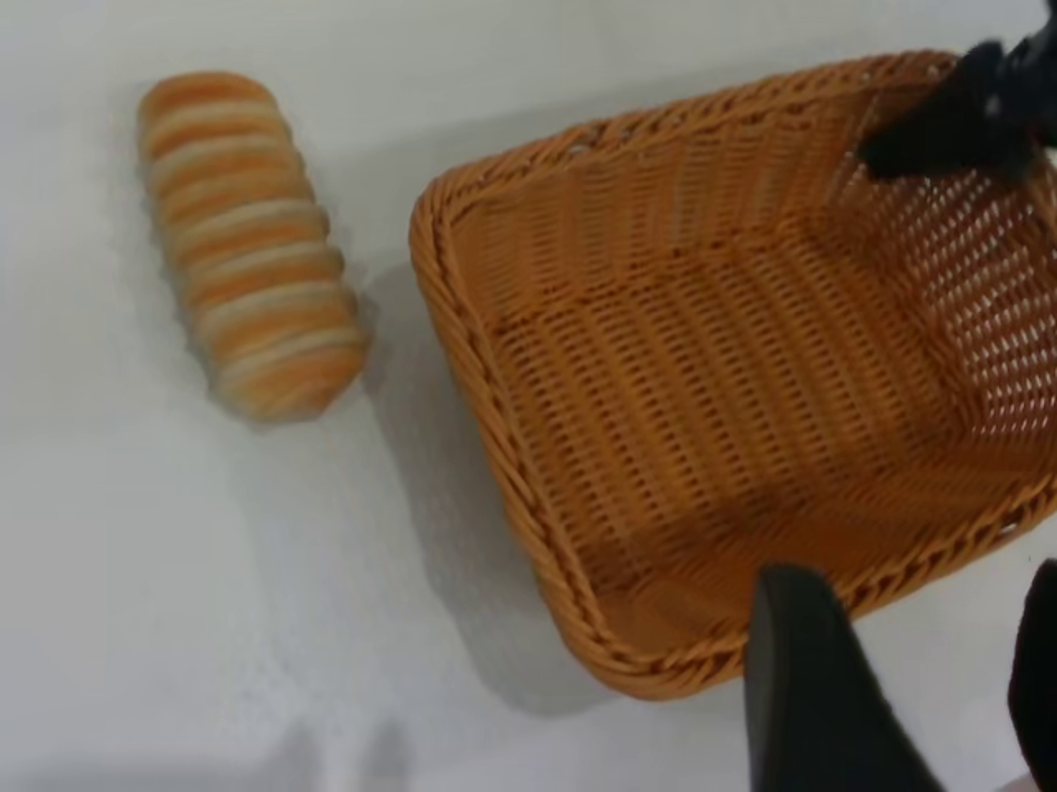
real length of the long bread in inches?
6

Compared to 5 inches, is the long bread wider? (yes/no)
No.

